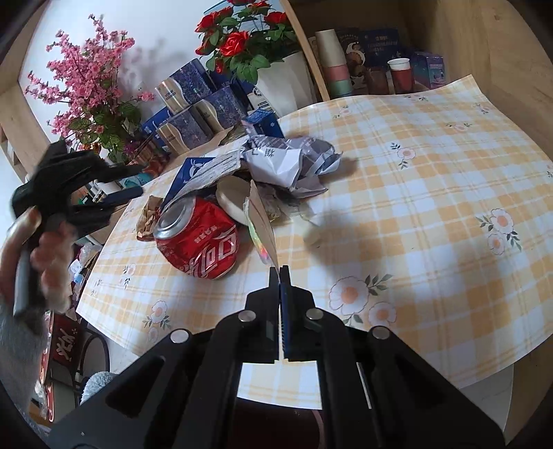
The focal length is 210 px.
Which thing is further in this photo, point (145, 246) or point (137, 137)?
point (137, 137)

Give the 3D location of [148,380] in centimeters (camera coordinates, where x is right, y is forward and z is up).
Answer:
(-4.2, 4.5, -5.2)

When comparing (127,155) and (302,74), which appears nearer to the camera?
(302,74)

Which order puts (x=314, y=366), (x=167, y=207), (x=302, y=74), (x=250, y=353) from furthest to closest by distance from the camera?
1. (x=302, y=74)
2. (x=167, y=207)
3. (x=314, y=366)
4. (x=250, y=353)

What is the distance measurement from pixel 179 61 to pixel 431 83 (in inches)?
39.36

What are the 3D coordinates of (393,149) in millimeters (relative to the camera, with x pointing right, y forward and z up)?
(186, 291, 115)

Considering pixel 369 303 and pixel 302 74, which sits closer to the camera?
pixel 369 303

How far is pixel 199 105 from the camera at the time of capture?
71.3 cm

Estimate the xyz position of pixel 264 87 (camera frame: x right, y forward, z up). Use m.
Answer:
(-0.032, 0.488, 0.356)

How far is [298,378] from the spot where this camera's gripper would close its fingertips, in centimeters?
10.9

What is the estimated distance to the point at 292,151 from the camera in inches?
10.26

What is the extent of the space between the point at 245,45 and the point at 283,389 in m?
0.581

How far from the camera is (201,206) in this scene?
224 mm

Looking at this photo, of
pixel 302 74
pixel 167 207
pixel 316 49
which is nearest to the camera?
pixel 167 207

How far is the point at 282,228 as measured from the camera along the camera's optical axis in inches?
11.03

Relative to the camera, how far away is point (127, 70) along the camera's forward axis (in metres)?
0.685

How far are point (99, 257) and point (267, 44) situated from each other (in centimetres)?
79.6

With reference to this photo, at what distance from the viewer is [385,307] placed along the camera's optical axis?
0.165 metres

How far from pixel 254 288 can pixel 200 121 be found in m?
0.757

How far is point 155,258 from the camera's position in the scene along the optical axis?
1.179 feet

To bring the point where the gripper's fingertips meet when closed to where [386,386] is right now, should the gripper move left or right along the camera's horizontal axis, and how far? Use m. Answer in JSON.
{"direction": "right", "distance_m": 0.030}

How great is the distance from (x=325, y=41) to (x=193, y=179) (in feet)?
1.514

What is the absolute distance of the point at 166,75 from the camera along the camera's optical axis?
2.419 ft

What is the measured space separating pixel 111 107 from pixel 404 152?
1.211 meters

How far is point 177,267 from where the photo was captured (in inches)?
9.98

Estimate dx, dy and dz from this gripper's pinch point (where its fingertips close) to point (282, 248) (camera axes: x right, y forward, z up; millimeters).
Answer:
(6, 128, 3)

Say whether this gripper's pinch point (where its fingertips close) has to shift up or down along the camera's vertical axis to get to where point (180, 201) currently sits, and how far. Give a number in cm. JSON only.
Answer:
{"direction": "up", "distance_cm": 5.8}
